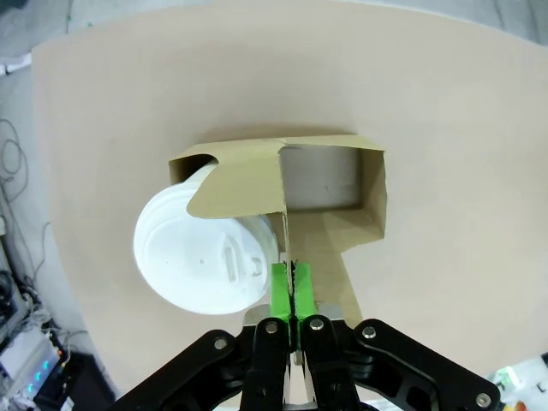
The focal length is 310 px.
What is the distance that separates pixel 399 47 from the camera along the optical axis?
0.289 meters

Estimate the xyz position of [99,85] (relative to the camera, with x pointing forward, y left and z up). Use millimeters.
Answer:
(305, 205, 147)

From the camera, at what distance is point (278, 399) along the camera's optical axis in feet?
0.237

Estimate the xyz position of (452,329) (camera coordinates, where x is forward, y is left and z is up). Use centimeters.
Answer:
(41.5, -28.6, -19.1)

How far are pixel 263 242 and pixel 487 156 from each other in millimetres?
325

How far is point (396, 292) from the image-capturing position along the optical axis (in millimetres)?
390

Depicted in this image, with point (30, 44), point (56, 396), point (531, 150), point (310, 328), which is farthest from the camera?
point (56, 396)

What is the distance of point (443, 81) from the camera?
0.299m

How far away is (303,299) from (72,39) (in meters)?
0.392

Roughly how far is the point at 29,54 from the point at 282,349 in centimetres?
173.2

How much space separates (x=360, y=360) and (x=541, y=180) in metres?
0.445

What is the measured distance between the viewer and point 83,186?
34.6cm

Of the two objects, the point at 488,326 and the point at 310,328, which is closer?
the point at 310,328

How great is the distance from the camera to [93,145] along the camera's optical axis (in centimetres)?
32.9

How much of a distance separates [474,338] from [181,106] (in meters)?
0.569

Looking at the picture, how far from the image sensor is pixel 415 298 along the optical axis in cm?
39.4

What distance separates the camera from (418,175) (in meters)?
0.337

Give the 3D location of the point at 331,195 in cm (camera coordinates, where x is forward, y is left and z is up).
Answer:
(34.5, -6.5, 1.6)

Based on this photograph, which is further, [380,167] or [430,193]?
[430,193]

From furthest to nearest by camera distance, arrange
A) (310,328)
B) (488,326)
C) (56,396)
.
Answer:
(56,396), (488,326), (310,328)

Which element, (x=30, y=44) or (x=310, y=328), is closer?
(x=310, y=328)

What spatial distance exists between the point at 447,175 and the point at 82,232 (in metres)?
0.477

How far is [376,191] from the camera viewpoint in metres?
0.304
